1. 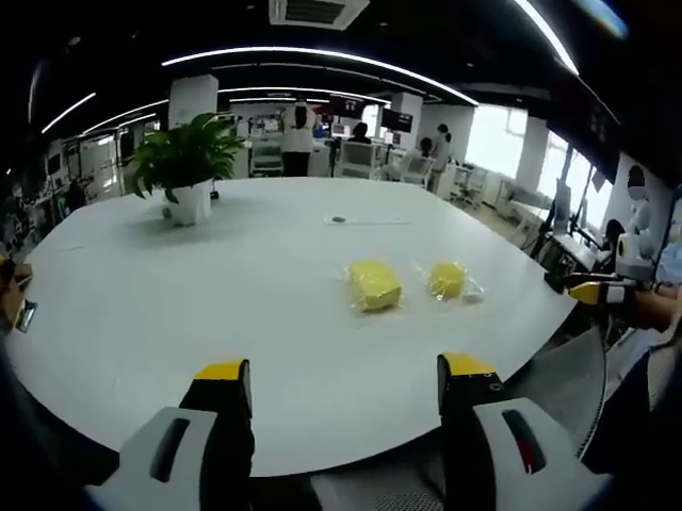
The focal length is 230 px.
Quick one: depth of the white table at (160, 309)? Approximately 29.6 cm
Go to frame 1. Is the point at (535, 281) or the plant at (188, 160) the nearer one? The plant at (188, 160)
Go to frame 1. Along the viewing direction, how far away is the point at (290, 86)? Approximately 494.9 cm
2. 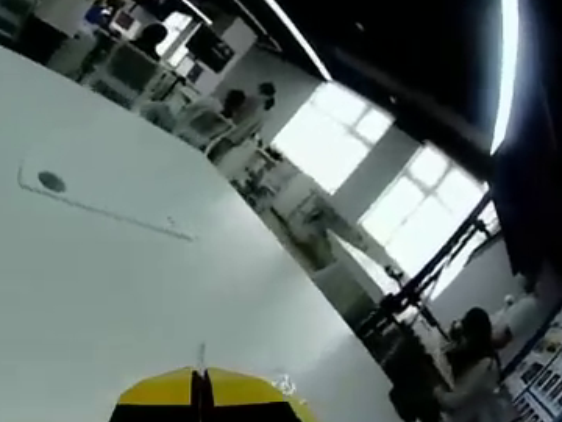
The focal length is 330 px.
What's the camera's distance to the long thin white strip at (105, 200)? Approximately 40.7 cm
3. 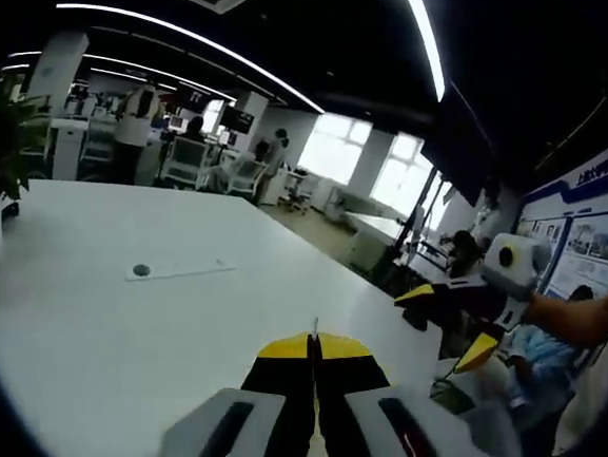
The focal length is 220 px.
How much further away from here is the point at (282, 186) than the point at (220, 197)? Approximately 349.7 cm
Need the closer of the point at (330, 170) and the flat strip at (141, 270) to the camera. The flat strip at (141, 270)
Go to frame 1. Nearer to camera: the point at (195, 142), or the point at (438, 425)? The point at (438, 425)
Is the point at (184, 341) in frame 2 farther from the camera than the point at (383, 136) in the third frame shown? No
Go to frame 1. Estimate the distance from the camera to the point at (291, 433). Approximately 19.0 cm
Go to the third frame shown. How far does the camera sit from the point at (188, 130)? Approximately 258.3 cm
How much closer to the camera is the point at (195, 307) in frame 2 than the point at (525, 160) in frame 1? 304.2 cm
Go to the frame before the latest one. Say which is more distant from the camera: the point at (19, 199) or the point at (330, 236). The point at (330, 236)
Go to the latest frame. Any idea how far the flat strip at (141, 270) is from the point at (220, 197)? Approximately 75.2 cm
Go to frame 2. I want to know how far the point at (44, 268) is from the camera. Approximately 23.3 cm
